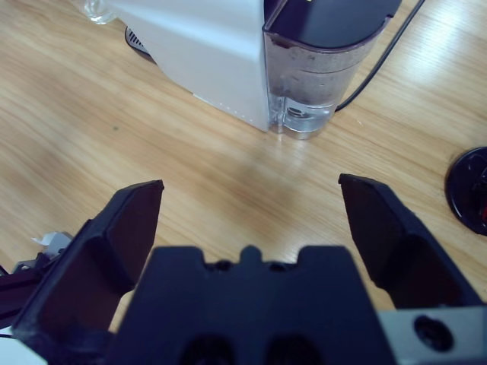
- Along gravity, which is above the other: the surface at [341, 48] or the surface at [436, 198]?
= surface at [341, 48]
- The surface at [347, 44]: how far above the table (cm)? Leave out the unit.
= 16.7
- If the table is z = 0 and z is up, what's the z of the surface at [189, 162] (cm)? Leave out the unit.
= 0.0
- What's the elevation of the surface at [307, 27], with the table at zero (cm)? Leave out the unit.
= 16.7
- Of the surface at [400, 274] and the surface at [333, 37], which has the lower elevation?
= surface at [333, 37]
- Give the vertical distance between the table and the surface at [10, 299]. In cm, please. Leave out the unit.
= 8.8
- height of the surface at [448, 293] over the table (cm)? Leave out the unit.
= 23.3
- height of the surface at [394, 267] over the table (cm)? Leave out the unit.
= 21.3
